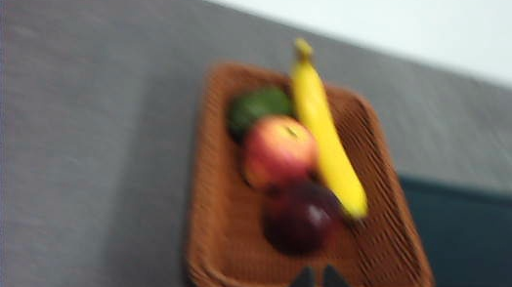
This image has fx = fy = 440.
(1) Suppose you stand behind the camera facing the same way. Which shoulder, left or right, is the banana closer to?
Solution: right
(2) Is the strip of image to the left of the banana wider than the strip to its right?
Solution: yes
(3) If I slice the image with a vertical cut through the gripper, which piece, left or right, would contain the green fruit located at (265,102)?
Solution: left
